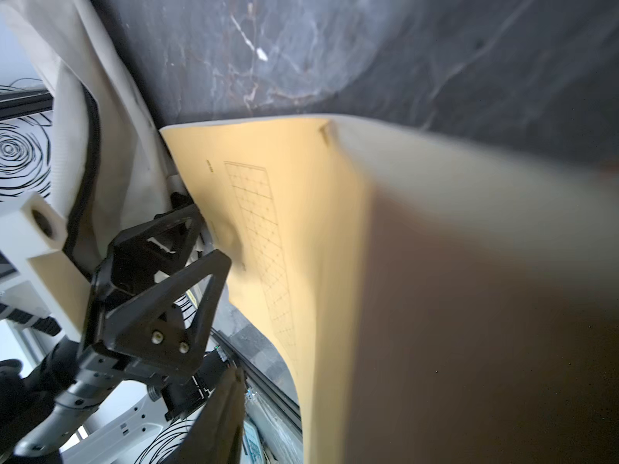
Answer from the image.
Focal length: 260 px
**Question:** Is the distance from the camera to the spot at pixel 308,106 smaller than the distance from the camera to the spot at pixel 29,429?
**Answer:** yes

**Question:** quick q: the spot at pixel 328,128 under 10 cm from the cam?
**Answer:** yes

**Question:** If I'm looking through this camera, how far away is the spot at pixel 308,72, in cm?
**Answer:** Somewhere near 8 cm.

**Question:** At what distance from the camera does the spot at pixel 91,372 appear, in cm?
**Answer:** Roughly 17 cm.

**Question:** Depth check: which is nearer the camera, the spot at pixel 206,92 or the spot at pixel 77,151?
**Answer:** I'd say the spot at pixel 206,92.

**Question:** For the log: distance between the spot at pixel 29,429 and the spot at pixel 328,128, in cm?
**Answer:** Somewhere around 26 cm.

